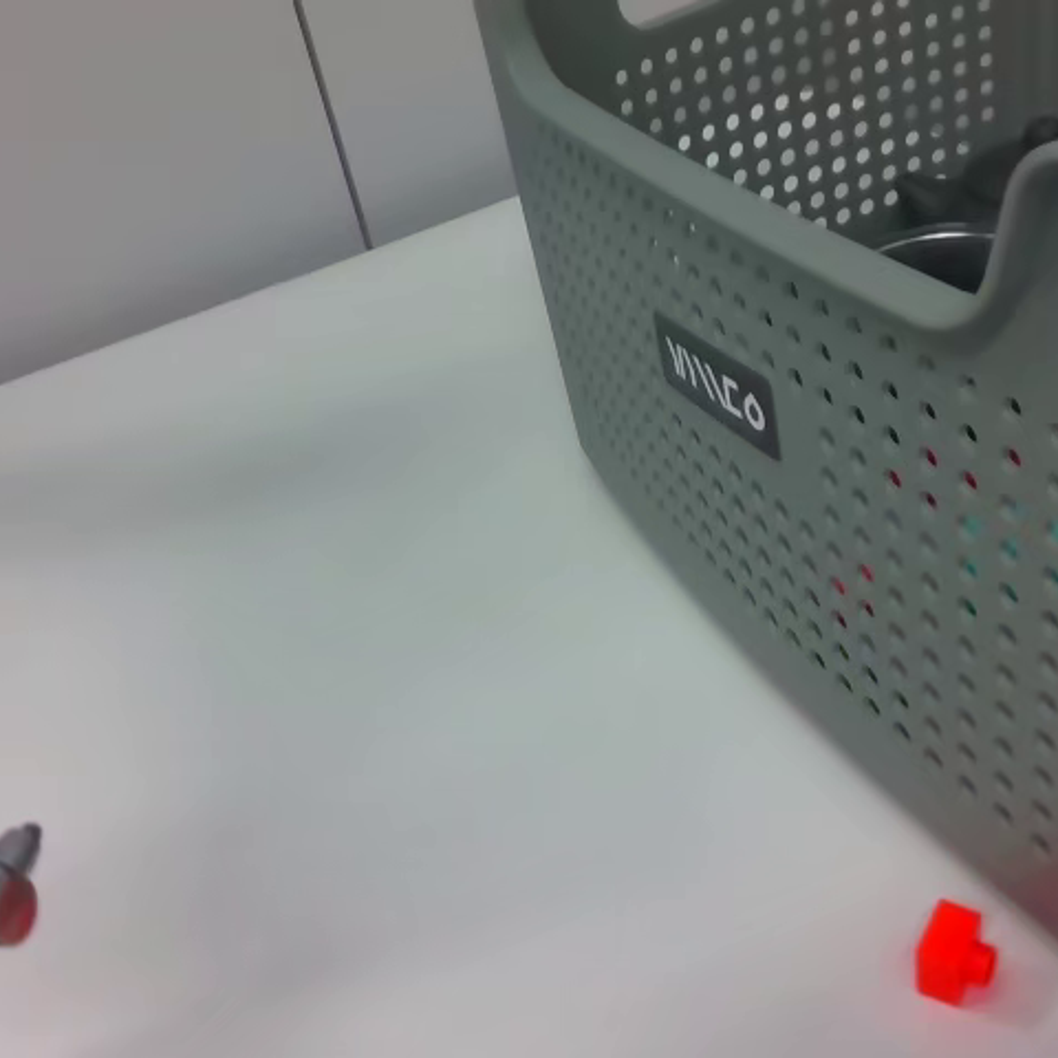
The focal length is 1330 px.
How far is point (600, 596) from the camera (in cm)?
42.5
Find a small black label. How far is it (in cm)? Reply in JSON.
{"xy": [715, 406], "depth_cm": 32.1}
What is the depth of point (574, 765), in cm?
37.1
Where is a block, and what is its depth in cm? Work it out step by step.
Location: (957, 951)
Opposite edges: (942, 1001), (973, 909)
Apparent size = √((973 - 942)² + (1001 - 909)²) = 97 px
Real size ≈ 2.1 cm
Distance from the camera = focal length × real size / apparent size = 1330 × 2.1 / 97 = 28.8 cm
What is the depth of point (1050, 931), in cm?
29.1
